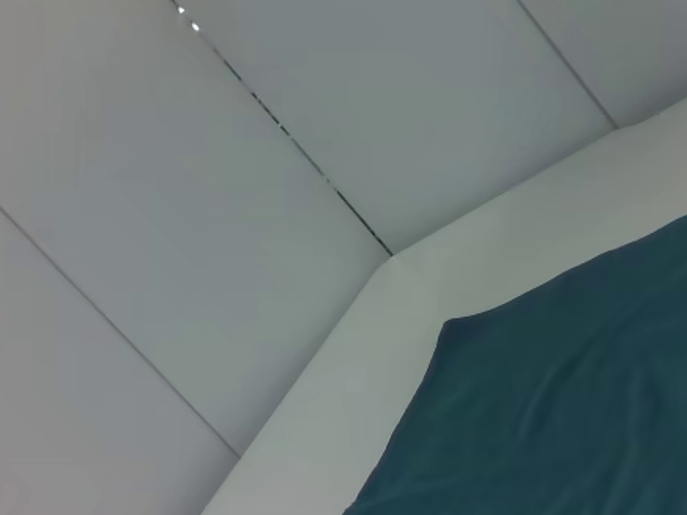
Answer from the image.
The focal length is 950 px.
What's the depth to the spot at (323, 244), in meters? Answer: Approx. 1.268 meters.
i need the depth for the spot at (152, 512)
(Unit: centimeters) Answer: Approx. 102.8 centimeters.
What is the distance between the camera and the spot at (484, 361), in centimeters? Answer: Approx. 79.1 centimeters.
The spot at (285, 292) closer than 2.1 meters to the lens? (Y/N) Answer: Y.
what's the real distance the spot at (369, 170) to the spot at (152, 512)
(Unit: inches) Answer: Approx. 19.9 inches.
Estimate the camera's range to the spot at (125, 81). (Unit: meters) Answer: Approx. 1.144 meters.
